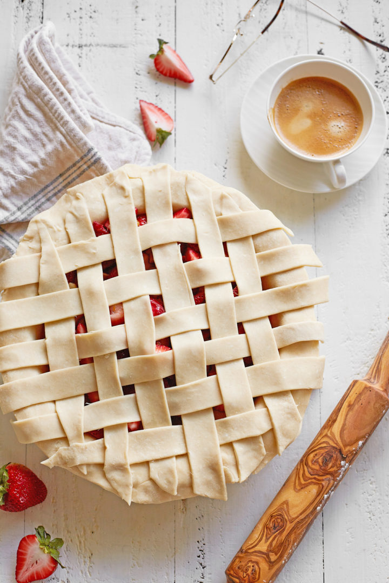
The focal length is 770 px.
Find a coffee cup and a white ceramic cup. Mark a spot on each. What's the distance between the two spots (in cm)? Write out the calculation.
Coffee cup: pixel (321, 114), depth ~ 69.0 cm
White ceramic cup: pixel (344, 80), depth ~ 68.7 cm
Gap across the image ~ 3.5 cm
Depth gap = 69.0 - 68.7 = 0.3 cm
Straight-line distance = sqrt(gap across the image**2 + depth gap**2) = sqrt(3.5**2 + 0.3**2) = 3.5 cm
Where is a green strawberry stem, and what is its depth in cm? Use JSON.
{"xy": [49, 544], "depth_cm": 67.1}
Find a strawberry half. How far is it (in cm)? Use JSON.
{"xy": [155, 122], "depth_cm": 71.1}
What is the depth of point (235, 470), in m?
0.603
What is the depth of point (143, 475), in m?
0.599
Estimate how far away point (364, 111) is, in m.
0.687
